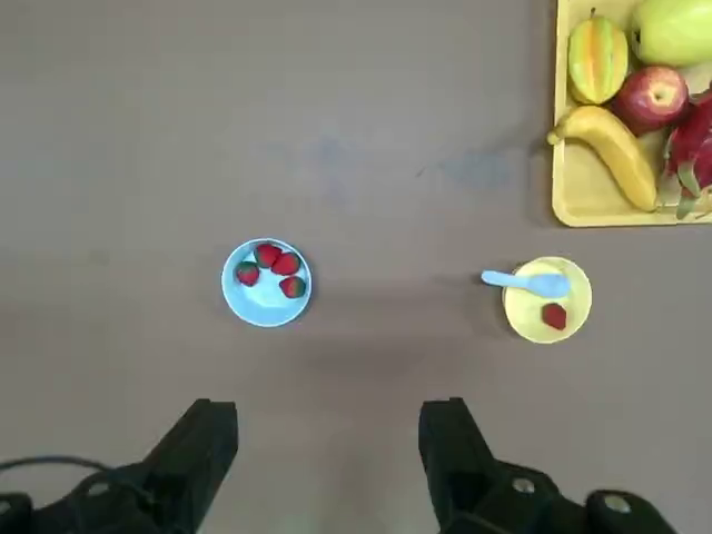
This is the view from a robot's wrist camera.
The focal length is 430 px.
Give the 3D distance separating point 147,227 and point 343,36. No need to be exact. 38 centimetres.
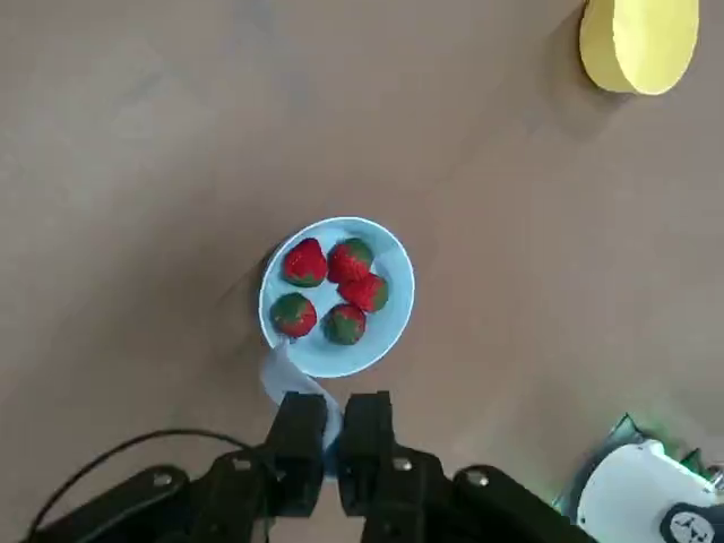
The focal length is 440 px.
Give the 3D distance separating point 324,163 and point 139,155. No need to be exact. 13 centimetres.
